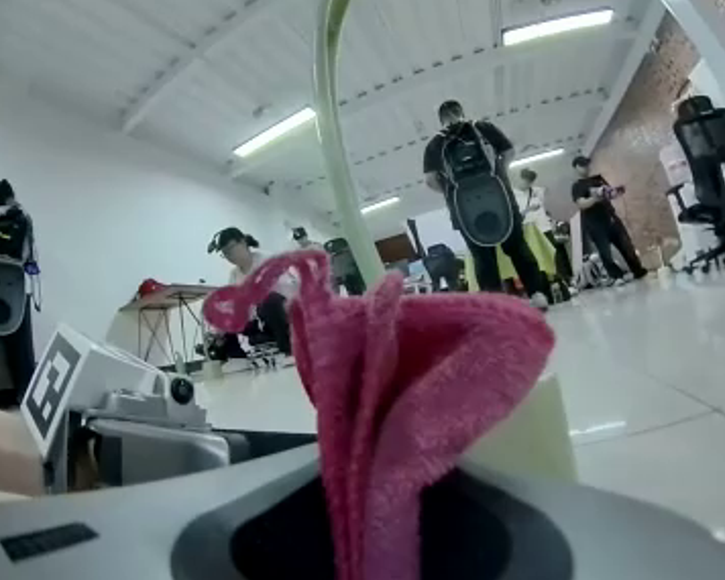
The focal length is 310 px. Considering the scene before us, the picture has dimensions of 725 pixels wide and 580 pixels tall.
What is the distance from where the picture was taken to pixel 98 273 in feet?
8.213

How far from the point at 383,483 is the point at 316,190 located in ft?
20.445

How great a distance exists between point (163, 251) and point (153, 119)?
161.6 cm

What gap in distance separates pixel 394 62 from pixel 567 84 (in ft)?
8.768

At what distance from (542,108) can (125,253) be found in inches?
238.44

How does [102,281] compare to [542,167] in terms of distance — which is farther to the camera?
[542,167]

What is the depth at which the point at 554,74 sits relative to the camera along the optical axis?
3.264m

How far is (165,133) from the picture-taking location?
3324 mm

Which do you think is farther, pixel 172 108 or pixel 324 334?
pixel 172 108

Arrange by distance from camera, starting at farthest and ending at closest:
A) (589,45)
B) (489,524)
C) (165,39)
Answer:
(589,45)
(165,39)
(489,524)

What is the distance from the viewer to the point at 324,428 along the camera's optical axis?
75 millimetres

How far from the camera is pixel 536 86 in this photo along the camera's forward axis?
352.9cm

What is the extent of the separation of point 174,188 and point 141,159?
544mm

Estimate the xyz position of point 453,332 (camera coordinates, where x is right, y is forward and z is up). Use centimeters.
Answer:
(2.4, 7.7, -1.1)

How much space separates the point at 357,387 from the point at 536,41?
435.0 cm

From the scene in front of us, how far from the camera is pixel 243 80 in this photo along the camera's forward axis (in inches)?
113.36

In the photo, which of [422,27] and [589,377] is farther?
[422,27]

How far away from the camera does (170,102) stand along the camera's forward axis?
286.2 cm

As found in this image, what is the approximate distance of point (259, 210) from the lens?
503.7cm

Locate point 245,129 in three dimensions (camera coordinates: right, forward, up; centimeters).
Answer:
(-157.5, 370.9, 215.2)

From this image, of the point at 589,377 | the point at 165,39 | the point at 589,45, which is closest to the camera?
the point at 589,377

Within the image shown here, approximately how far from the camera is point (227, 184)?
441.9cm

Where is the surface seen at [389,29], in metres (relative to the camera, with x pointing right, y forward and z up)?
(0.257, 2.546, 2.637)
